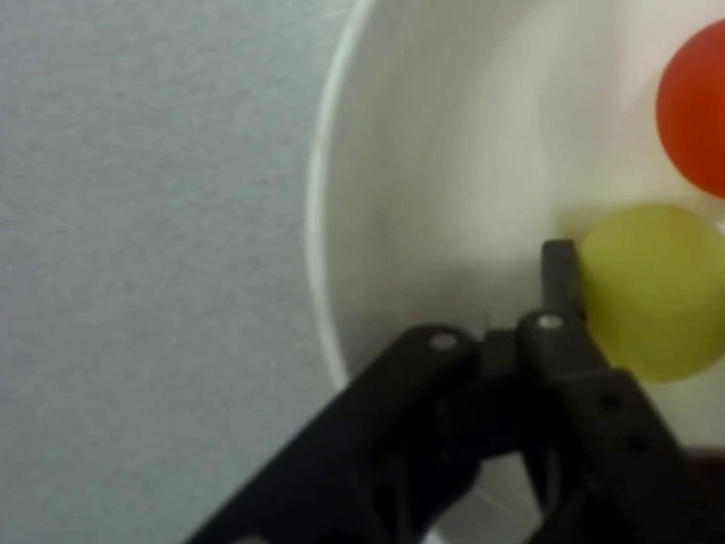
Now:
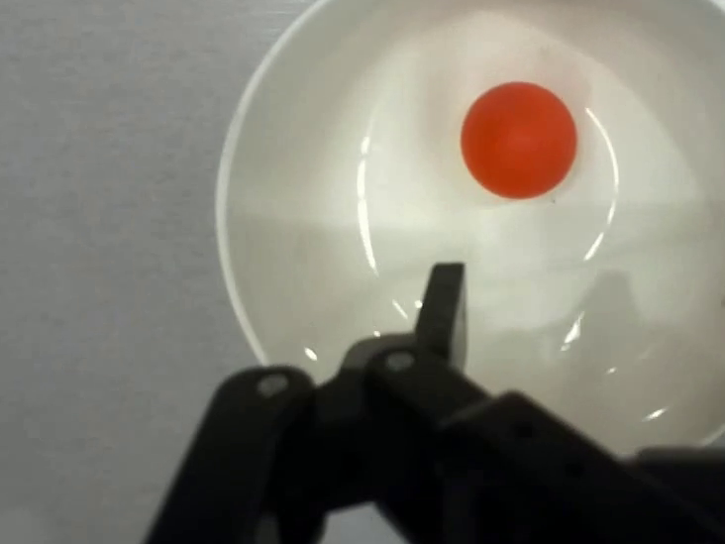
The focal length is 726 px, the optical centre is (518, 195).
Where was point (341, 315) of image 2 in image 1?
hidden
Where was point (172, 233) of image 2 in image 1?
[274, 340]
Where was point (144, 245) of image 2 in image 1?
[240, 362]
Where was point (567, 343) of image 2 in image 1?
out of view
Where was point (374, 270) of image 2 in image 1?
hidden
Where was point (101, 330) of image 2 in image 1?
[208, 483]
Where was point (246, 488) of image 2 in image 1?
on the gripper
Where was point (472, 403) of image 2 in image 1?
on the gripper
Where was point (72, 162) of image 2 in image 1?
[134, 268]
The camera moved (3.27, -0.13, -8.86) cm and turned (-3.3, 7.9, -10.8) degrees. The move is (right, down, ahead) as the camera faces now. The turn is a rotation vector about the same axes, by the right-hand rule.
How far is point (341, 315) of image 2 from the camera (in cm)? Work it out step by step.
Same point in image 1: hidden, so can't triangulate
Depth ≈ 25.5 cm
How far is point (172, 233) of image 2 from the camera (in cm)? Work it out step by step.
Same point in image 1: (274, 340)
Lens distortion: small
Corrected for the turn = (274, 340) rotated by (3.3, -7.9, 10.8) degrees = (139, 244)
Parallax in x = 139 − 172 = -33 px
Pixels from centre = 139 − 518 = -379 px
Depth = (focal length × move right − pixels from centre × move ahead) ÷ parallax = (726 × 3.27 − (-379) × (-8.86)) ÷ (-33) = (2374.02 − 3357.94) ÷ (-33) = -983.92 ÷ (-33) = 29.8 cm
